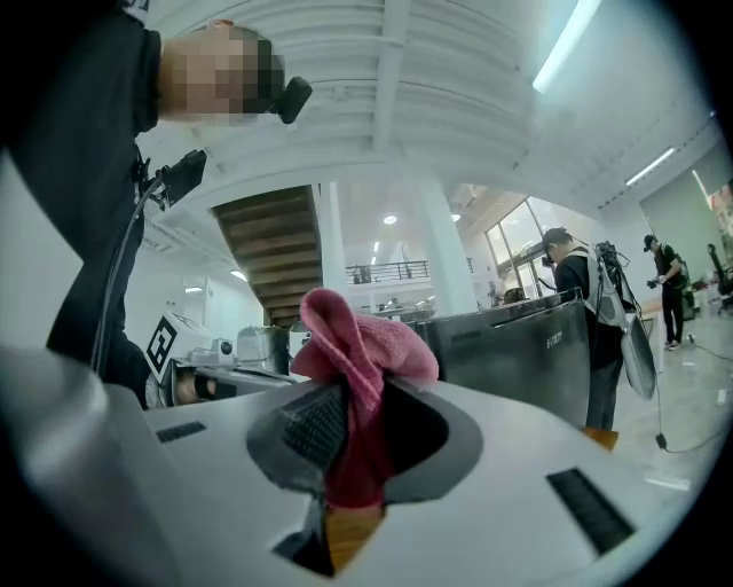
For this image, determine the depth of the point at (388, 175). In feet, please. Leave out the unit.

5.2

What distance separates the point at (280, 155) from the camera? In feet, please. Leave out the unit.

4.5

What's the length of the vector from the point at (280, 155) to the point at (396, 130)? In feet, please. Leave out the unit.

3.9

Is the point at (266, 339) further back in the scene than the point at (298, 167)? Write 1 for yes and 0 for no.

1

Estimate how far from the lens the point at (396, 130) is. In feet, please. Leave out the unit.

4.3

